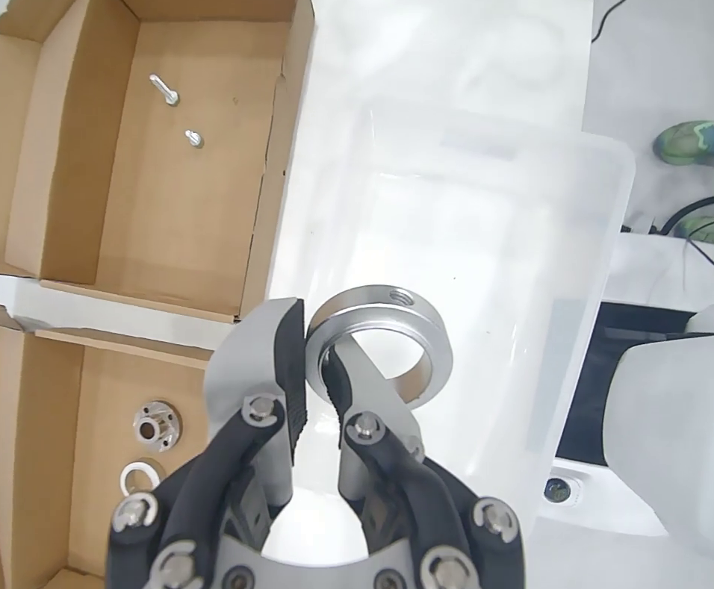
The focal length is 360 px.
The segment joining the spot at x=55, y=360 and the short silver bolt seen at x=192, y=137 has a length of twenty-eight centimetres.
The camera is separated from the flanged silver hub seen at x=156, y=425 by thirty-four centimetres.
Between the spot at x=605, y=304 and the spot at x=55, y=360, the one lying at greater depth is the spot at x=605, y=304.
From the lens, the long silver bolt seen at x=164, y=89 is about thirty-six centimetres away.
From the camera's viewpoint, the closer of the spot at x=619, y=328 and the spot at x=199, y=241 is the spot at x=199, y=241.
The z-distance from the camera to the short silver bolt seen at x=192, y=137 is thirty-six centimetres.
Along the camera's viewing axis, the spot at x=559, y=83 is thirty-seven centimetres out.
